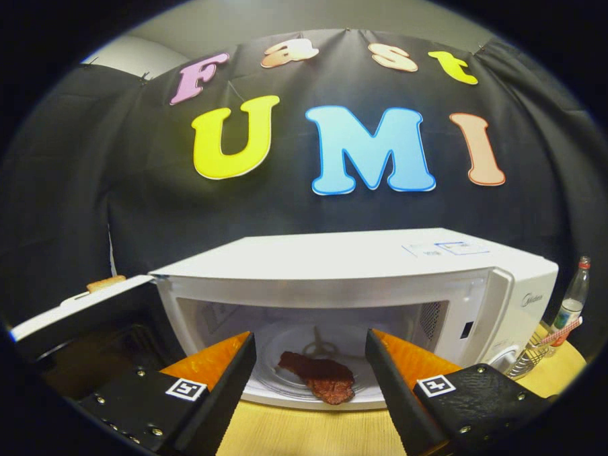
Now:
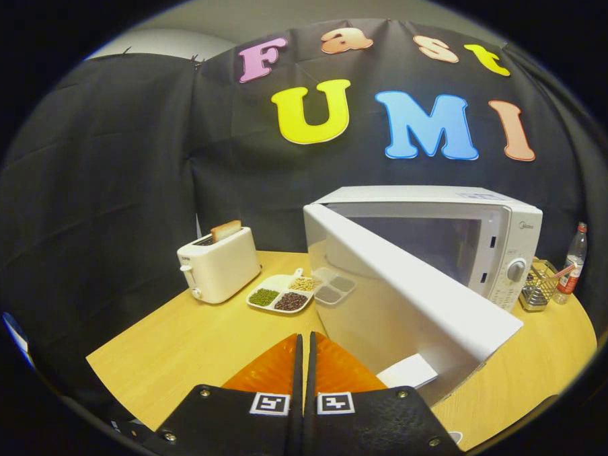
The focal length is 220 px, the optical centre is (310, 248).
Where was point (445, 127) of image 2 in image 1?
[393, 149]
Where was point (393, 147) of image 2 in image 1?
[323, 180]
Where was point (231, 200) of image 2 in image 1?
[140, 245]
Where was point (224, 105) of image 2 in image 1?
[148, 132]
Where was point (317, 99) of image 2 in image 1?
[238, 122]
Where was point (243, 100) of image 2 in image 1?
[166, 125]
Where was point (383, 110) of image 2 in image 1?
[314, 132]
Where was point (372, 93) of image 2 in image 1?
[303, 111]
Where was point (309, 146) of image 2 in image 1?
[221, 182]
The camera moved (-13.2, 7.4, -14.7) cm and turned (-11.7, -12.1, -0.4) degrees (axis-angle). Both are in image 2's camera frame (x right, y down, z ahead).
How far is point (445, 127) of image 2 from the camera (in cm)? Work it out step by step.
In image 1: (393, 149)
Lens distortion: too large to triangulate
Depth ≈ 52.3 cm
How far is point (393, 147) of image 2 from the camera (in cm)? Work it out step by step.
In image 1: (323, 180)
Lens distortion: too large to triangulate
Depth ≈ 62.3 cm
